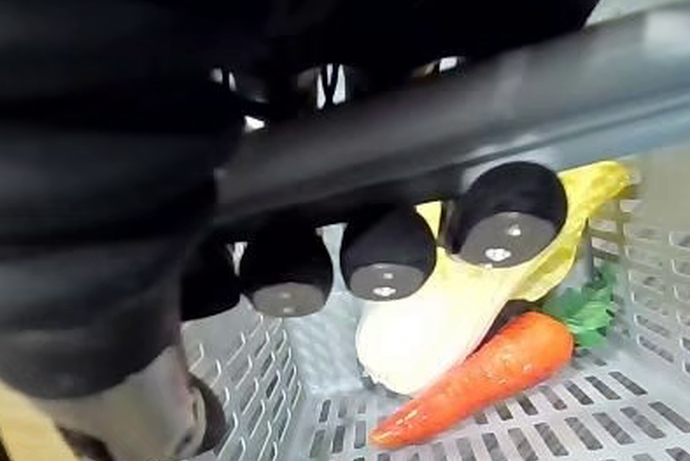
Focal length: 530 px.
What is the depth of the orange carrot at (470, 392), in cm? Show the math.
Actual span ~ 12.5 cm
Edges: (403, 444), (565, 322)
Span in the image = sqrt((565 - 403)**2 + (444 - 322)**2) = 203 px
Distance from the camera = focal length * actual span / span in the image = 530 * 12.5 / 203 = 32.6 cm
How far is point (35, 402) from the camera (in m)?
0.071
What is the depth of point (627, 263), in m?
0.314
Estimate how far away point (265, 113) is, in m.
0.093
